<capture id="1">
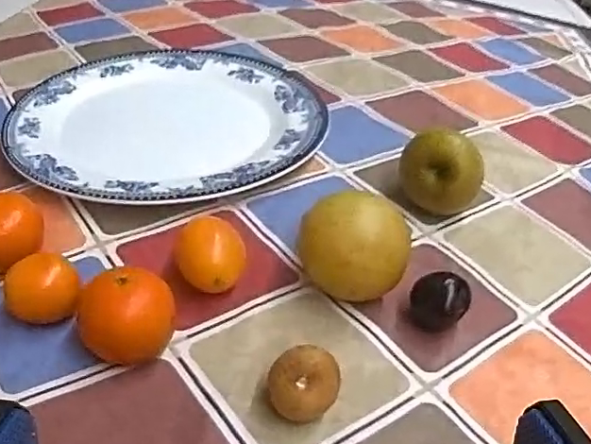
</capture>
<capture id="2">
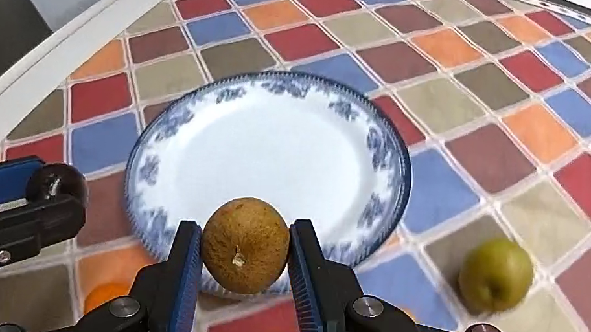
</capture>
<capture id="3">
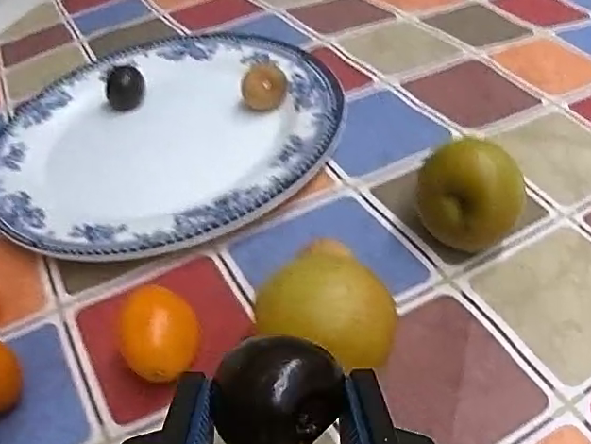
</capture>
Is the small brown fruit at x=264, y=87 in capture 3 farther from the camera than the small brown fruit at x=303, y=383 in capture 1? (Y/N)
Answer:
Y
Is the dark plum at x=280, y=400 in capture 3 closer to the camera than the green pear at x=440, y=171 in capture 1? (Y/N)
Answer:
Y
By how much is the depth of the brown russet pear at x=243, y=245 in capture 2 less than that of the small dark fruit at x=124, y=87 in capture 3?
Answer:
25.2 centimeters
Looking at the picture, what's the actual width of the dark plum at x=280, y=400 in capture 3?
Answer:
2.7 centimeters
